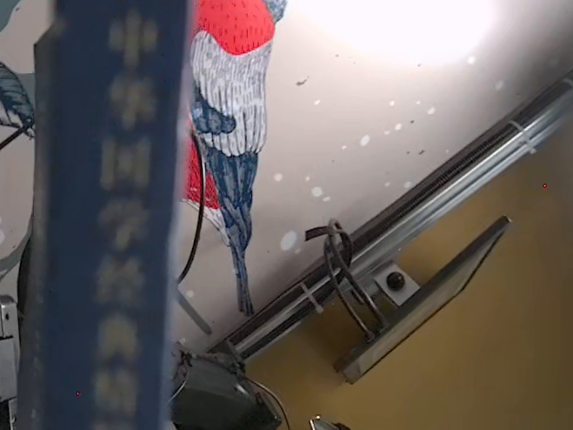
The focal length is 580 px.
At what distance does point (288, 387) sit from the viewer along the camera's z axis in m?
1.025

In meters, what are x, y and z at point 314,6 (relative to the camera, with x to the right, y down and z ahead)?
(0.021, -0.218, 0.724)

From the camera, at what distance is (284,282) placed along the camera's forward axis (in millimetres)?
868

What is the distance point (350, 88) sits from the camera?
0.783 meters

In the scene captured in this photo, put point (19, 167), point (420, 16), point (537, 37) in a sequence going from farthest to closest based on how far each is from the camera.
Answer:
1. point (537, 37)
2. point (420, 16)
3. point (19, 167)

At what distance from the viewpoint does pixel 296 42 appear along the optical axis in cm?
73.2

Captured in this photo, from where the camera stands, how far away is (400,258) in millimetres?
932

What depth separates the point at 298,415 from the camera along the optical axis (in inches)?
41.29

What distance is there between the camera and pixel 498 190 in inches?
39.99

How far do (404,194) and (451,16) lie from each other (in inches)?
8.23

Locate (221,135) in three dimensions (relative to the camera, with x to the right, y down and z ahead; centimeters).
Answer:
(-8.3, -9.1, 73.8)

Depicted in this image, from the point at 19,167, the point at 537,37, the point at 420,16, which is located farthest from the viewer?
the point at 537,37

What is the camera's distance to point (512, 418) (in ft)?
3.903

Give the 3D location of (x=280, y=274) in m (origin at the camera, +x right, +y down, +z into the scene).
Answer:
(-0.015, 0.078, 0.859)

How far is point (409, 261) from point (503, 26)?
0.988ft

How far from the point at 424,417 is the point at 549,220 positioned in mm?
354

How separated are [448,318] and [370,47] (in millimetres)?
483

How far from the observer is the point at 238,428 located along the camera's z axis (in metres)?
0.556

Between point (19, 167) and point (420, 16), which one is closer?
point (19, 167)

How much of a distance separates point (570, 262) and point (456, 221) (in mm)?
254

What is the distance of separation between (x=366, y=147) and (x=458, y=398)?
52.1cm

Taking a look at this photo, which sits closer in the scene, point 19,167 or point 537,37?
point 19,167
